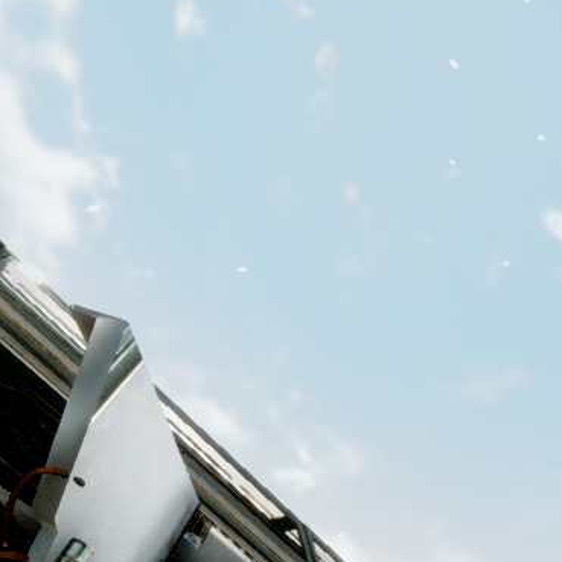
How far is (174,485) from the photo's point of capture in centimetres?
261

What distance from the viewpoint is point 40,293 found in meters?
5.87

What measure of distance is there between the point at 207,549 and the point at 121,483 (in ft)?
3.55

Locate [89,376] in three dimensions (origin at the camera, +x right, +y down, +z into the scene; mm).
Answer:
(-778, 393, 1996)

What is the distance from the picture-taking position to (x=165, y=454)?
2.48 metres

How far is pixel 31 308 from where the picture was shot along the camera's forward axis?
4.30 meters

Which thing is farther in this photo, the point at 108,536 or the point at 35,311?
the point at 35,311

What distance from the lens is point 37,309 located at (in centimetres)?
427

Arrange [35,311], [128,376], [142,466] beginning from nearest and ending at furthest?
[128,376] → [142,466] → [35,311]

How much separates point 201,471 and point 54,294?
182 centimetres

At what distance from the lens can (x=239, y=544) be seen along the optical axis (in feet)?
10.8

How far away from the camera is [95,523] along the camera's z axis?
6.81 ft

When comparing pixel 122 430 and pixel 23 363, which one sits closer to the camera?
pixel 122 430

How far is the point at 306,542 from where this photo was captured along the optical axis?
435 centimetres

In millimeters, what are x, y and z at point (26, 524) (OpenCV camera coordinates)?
(-1047, 1008, 2033)

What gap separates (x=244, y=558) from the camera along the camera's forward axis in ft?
10.1

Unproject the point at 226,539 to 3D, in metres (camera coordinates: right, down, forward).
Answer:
(-0.34, 1.62, 3.05)

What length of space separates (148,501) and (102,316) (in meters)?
1.01

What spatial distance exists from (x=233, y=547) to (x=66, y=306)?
2231 millimetres

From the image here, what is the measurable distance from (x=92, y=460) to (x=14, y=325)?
1474 mm

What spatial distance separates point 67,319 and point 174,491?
3954 mm

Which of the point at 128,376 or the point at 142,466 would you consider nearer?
the point at 128,376

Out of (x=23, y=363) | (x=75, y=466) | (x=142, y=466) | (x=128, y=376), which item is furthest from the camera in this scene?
(x=23, y=363)
